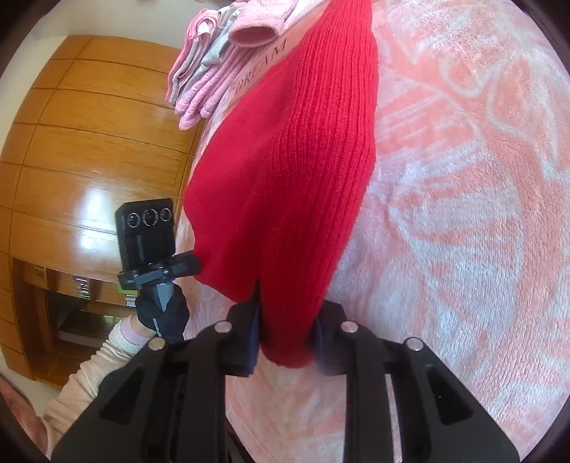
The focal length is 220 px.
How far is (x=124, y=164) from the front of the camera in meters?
1.347

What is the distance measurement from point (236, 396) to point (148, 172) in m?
1.799

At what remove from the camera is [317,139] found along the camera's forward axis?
0.087 meters

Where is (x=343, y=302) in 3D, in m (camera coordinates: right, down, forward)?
(0.034, 0.042, 0.124)

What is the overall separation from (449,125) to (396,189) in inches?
1.96

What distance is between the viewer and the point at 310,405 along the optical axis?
126mm

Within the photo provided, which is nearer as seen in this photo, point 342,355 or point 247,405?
point 342,355

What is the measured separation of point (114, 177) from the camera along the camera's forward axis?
130.4 centimetres

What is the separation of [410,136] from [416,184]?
0.029 meters

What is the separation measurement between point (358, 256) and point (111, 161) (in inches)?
76.79

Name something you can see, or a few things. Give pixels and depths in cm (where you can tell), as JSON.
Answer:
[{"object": "pink blanket", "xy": [463, 213], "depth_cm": 7.6}, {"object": "pale sleeve", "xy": [89, 377]}]

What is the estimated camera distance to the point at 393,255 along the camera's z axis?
103 mm

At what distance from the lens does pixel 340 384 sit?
11.2 cm

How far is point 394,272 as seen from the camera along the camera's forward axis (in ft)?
0.330

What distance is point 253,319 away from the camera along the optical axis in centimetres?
9.0

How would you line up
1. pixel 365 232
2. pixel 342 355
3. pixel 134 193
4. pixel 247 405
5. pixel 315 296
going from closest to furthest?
pixel 342 355
pixel 315 296
pixel 365 232
pixel 247 405
pixel 134 193

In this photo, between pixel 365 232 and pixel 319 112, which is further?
pixel 365 232

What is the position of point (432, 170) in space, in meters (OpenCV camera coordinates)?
(0.075, -0.032, 0.090)
